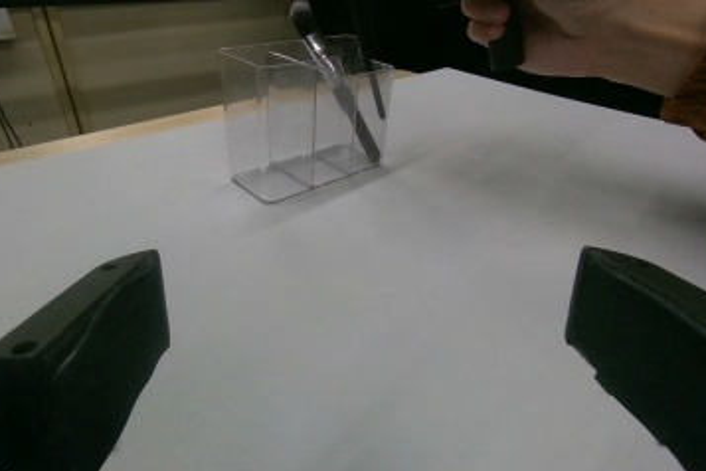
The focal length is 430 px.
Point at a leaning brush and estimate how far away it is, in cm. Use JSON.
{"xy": [341, 84], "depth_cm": 31.1}
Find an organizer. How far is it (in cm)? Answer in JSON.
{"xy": [279, 139], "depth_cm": 30.0}
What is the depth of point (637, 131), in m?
0.486
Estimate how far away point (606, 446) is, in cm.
17.7
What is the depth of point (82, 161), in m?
0.373
